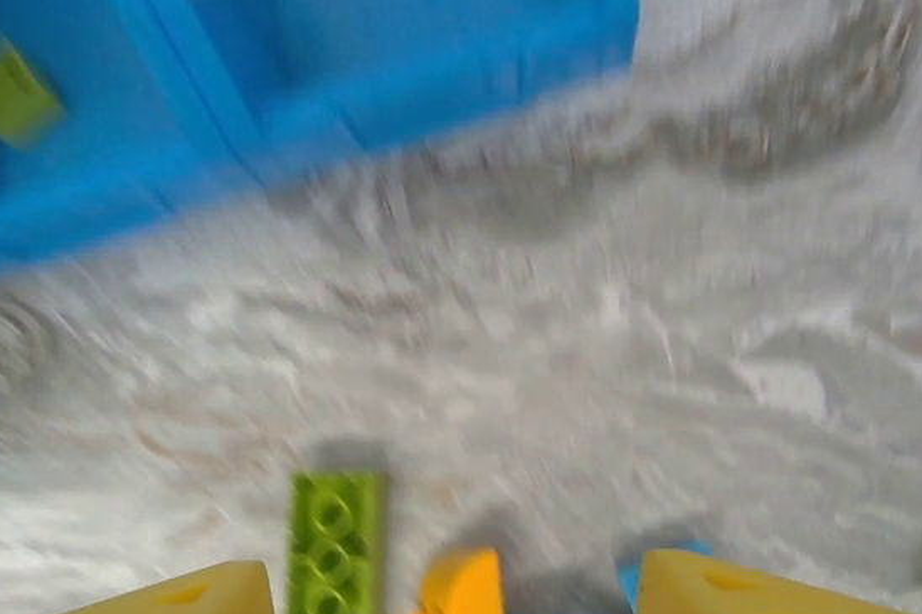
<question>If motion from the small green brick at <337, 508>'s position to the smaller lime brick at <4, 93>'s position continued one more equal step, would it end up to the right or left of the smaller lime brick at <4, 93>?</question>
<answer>left</answer>
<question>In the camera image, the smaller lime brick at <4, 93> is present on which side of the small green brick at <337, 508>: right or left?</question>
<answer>left</answer>
